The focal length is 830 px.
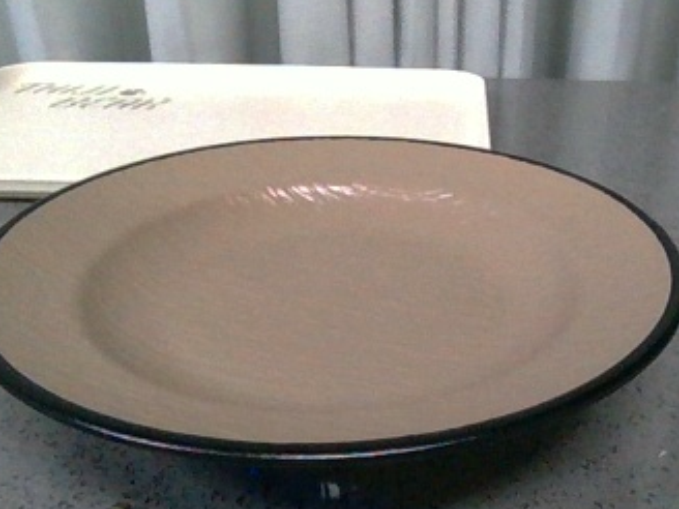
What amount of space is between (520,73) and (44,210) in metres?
0.49

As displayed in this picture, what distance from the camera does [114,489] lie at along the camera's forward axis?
0.782ft

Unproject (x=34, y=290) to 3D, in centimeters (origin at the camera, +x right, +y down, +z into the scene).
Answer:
(-9.6, 1.2, 26.6)

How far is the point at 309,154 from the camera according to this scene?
1.190 feet

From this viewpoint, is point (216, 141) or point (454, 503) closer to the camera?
point (454, 503)

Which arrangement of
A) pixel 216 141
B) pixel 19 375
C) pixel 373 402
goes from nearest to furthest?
pixel 19 375, pixel 373 402, pixel 216 141

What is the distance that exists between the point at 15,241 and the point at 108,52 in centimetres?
51.7

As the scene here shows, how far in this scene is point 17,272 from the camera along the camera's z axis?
0.27m

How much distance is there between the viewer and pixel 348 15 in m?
0.70

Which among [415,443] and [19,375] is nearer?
[415,443]

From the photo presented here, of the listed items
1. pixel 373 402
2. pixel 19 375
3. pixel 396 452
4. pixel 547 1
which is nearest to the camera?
pixel 396 452

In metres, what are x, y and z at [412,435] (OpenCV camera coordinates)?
(0.017, 0.042, 0.187)

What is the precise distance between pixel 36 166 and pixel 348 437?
0.38 metres

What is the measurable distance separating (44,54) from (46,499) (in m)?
0.58

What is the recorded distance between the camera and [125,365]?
0.26 m

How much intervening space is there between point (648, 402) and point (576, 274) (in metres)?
0.05

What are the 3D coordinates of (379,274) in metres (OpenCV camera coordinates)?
(0.016, 0.008, 0.319)

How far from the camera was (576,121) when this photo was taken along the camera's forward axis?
596mm

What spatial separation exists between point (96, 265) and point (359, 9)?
0.46 m

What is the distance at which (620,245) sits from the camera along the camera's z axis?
27.7 cm

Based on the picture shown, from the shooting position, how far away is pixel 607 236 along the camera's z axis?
0.29 meters

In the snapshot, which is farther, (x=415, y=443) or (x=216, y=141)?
(x=216, y=141)

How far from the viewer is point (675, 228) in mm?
408
